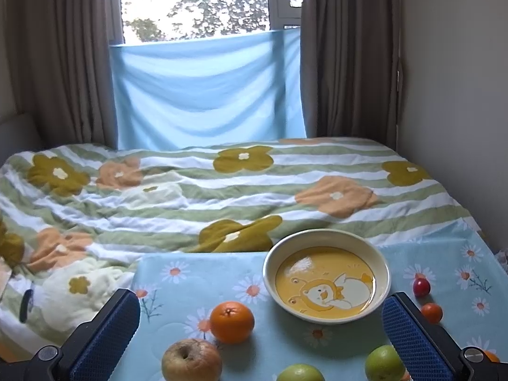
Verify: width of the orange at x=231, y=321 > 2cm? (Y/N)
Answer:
Y
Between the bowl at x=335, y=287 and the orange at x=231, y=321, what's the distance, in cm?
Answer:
17.7
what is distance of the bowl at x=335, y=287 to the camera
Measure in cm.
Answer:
43.2
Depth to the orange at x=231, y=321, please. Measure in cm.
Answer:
34.5
